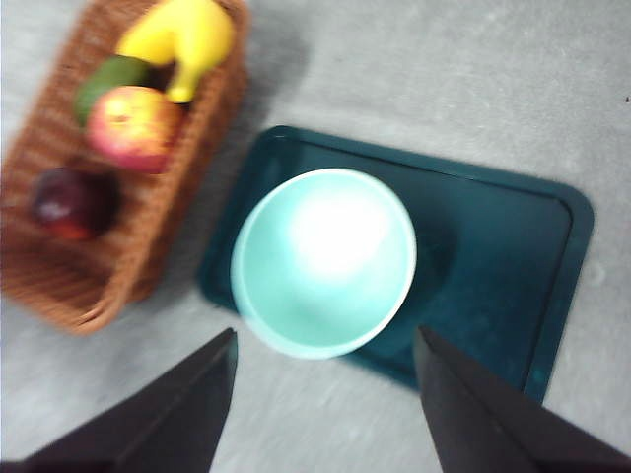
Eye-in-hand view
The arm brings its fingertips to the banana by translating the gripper 0.10 m to the left, 0.09 m up and 0.24 m forward.
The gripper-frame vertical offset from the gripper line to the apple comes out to 0.02 m up.
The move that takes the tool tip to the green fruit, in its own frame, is 0.18 m to the left, 0.06 m up and 0.30 m forward.
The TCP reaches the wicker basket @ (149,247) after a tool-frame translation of 0.13 m to the left, 0.06 m down and 0.20 m forward.
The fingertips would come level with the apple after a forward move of 0.25 m.
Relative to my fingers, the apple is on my left.
